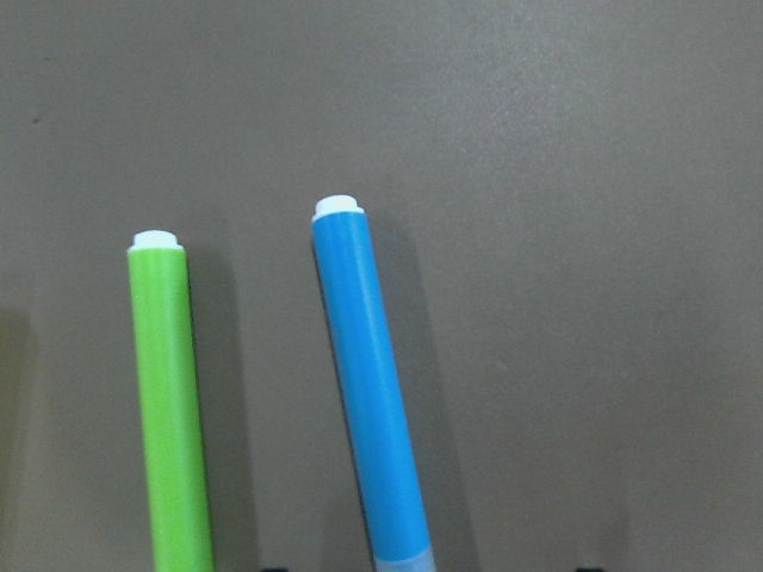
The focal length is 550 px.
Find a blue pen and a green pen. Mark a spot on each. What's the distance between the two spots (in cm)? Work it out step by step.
Blue pen: at (396, 518), depth ~ 13.3 cm
Green pen: at (157, 262), depth ~ 14.7 cm
Offset across the image ~ 8.9 cm
Depth offset = 14.7 - 13.3 = 1.4 cm
Total distance = sqrt(offset across the image**2 + depth offset**2) = sqrt(8.9**2 + 1.4**2) = 9.0 cm
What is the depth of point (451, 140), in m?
0.15
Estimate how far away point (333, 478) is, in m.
0.15
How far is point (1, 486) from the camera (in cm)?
15.5
